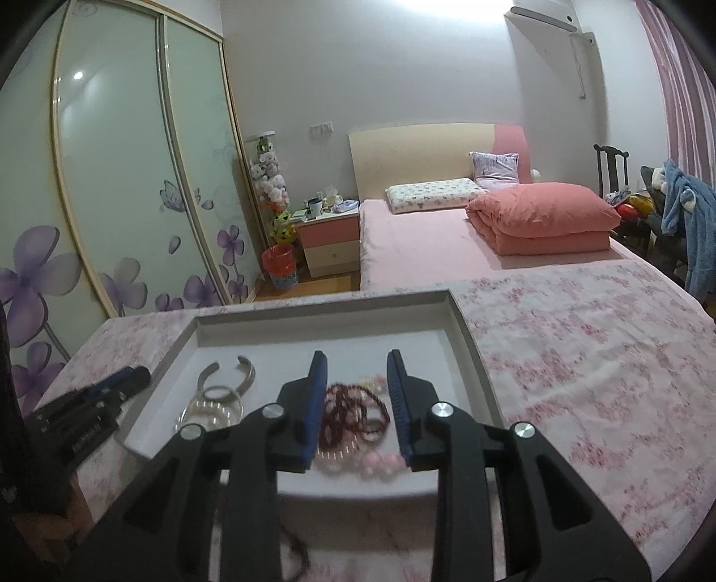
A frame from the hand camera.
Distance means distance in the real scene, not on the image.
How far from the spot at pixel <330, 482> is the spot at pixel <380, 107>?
about 223 cm
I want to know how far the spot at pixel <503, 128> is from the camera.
about 169 cm
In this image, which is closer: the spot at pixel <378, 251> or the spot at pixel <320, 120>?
the spot at pixel <378, 251>
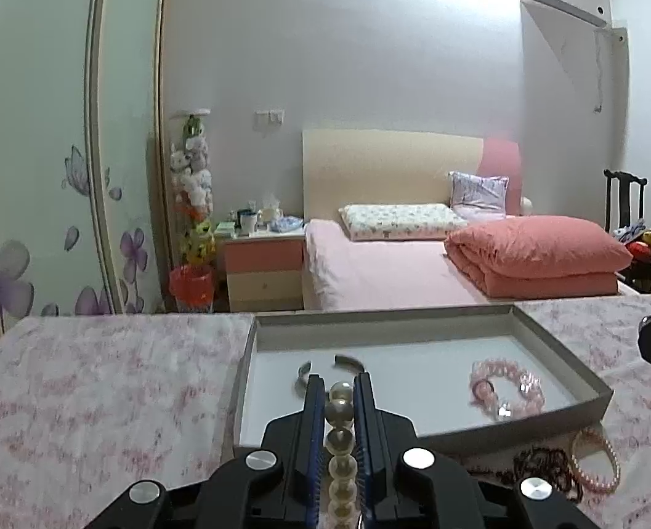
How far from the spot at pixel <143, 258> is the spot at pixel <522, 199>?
about 248 cm
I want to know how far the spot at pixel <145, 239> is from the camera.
about 191 cm
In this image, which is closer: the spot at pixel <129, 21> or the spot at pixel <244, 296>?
the spot at pixel <129, 21>
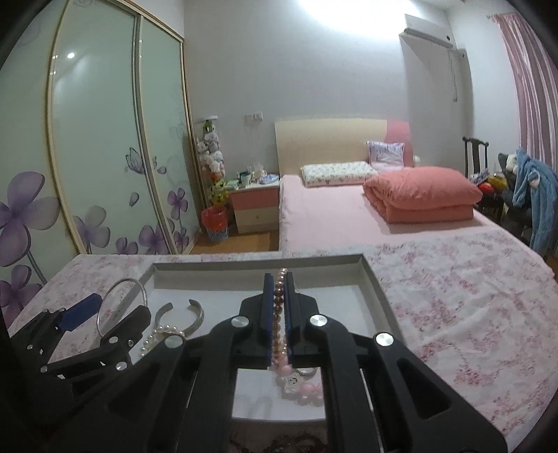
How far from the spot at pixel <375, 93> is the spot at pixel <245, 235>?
about 203 cm
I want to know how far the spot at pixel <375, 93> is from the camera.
about 176 cm
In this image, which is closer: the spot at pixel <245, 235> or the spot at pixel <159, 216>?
the spot at pixel <159, 216>
